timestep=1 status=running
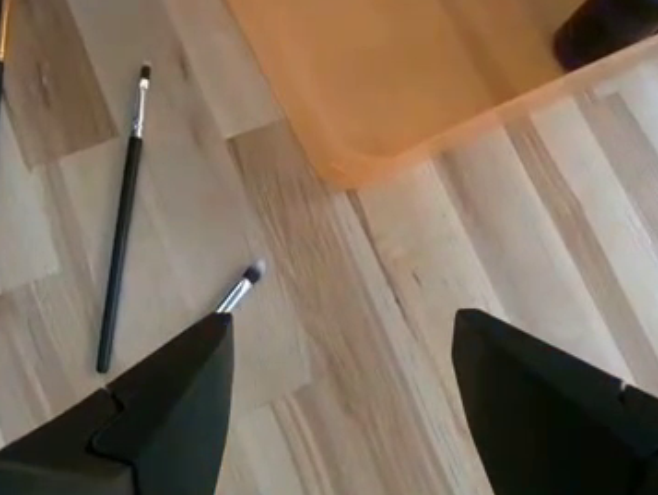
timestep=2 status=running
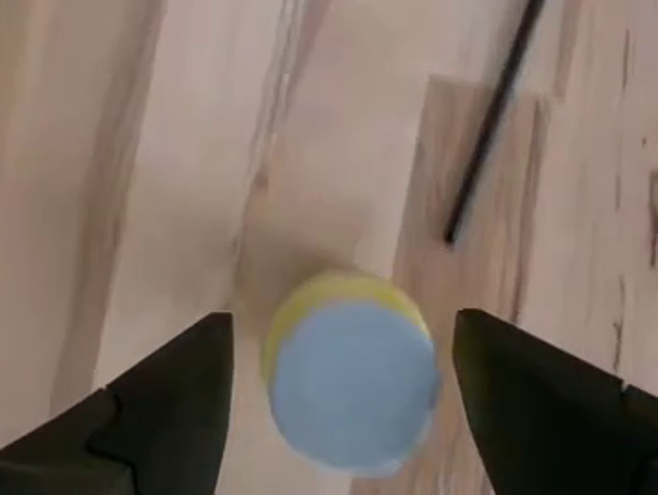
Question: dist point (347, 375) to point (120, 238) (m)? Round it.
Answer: 0.12 m

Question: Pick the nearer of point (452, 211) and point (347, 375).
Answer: point (347, 375)

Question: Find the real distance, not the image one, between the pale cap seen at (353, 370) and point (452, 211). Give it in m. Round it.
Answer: 0.11 m

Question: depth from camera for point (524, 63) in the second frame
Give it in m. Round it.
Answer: 0.19 m

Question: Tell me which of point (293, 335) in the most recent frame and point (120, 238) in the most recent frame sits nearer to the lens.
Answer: point (293, 335) in the most recent frame

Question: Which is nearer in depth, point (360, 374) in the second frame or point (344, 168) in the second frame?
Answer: point (360, 374) in the second frame

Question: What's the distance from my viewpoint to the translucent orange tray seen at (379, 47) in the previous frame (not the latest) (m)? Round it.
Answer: 0.30 m

